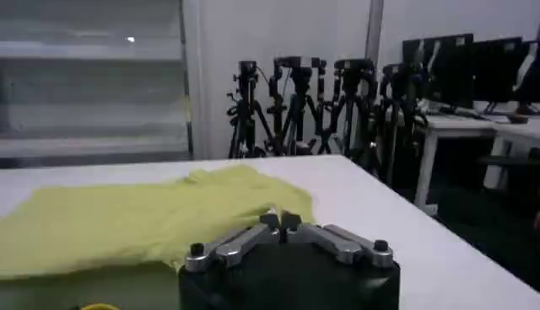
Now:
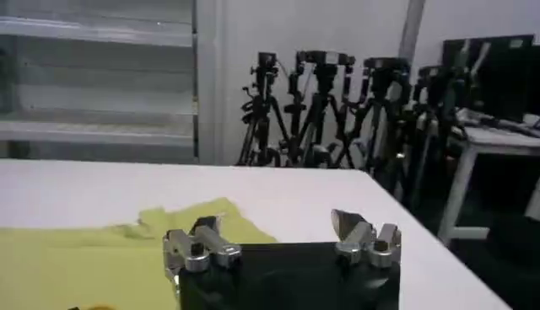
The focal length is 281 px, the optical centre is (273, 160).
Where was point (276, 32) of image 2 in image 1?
[252, 41]
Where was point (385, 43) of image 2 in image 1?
[351, 46]
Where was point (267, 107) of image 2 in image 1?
[251, 110]
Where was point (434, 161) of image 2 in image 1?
[402, 147]
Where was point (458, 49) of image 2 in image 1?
[416, 48]
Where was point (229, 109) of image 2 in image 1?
[214, 115]
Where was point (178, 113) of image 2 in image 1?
[169, 122]
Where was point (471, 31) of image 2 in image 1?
[426, 31]
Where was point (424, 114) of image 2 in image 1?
[391, 107]
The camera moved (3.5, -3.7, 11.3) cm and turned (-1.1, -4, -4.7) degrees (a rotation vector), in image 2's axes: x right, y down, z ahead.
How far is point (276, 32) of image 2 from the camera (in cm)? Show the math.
Same point in image 1: (252, 41)
Lens distortion: small
Corrected for the turn = (252, 41) rotated by (1.1, 4, 4.7) degrees = (282, 34)
Parallax in x = 282 - 276 = 6 px, too small to triangulate
Depth: about 153.3 cm
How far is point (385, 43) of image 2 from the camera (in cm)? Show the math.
Same point in image 1: (351, 46)
Lens distortion: small
Corrected for the turn = (351, 46) rotated by (1.1, 4, 4.7) degrees = (383, 45)
Parallax in x = 383 - 385 = -2 px, too small to triangulate
Depth: about 161.6 cm
